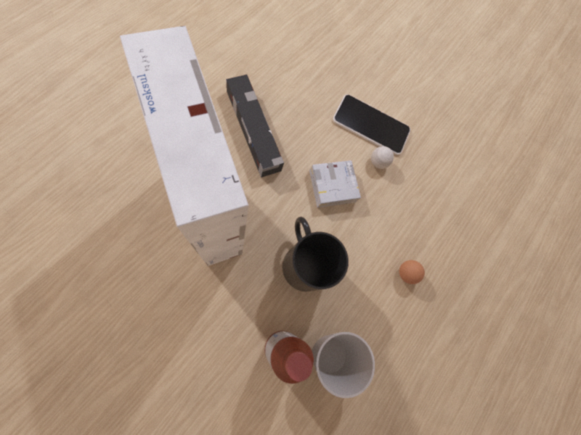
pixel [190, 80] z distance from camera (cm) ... 28.9
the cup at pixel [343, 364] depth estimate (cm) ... 52.3
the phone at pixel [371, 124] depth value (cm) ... 64.7
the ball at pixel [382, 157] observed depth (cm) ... 59.6
